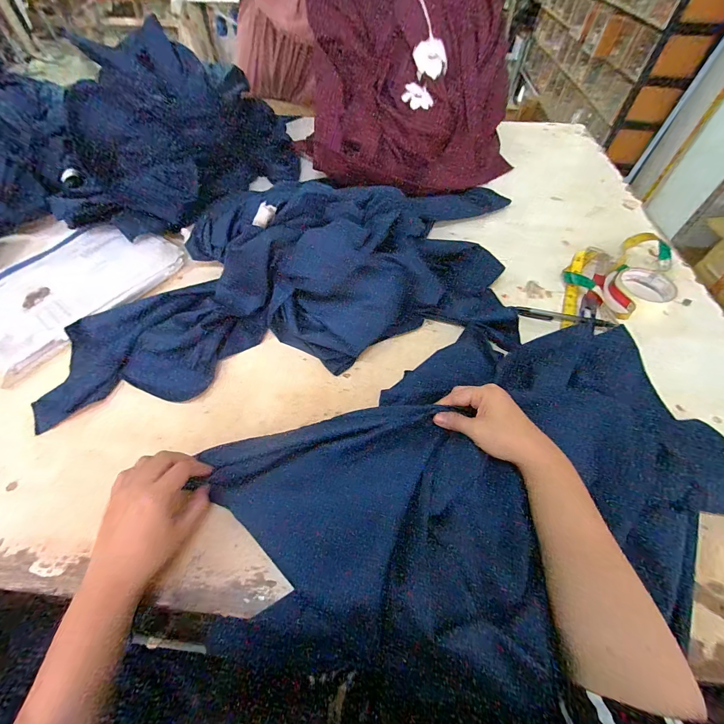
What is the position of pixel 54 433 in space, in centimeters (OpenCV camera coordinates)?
(-38.0, 8.8, 40.8)

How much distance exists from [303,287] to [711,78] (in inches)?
81.83

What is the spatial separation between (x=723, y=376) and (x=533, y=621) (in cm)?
43.5

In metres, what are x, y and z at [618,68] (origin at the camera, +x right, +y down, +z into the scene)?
(1.279, -1.463, 1.649)

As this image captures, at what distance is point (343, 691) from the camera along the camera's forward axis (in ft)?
0.995

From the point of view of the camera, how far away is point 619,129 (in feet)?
5.408

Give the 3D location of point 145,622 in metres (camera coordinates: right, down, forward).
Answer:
(-0.191, 0.229, 0.291)

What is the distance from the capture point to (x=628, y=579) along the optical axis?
0.262 meters

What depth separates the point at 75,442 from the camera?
0.403 meters

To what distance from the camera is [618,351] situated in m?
0.453

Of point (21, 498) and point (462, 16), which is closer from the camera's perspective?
point (21, 498)

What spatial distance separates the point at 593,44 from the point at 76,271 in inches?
104.77

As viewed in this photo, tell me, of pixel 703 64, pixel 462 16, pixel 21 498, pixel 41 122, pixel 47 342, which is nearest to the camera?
pixel 21 498

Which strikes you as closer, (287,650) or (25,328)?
(287,650)

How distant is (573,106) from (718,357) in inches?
91.91

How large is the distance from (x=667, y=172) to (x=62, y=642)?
2.392 m

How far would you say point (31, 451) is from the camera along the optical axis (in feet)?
1.298

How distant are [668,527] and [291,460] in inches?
14.47

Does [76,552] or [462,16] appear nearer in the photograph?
[76,552]

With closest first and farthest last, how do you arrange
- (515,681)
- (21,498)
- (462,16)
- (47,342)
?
(515,681), (21,498), (47,342), (462,16)

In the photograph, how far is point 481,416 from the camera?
34.3 cm

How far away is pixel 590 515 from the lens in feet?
0.964

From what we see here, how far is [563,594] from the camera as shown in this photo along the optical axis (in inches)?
10.79
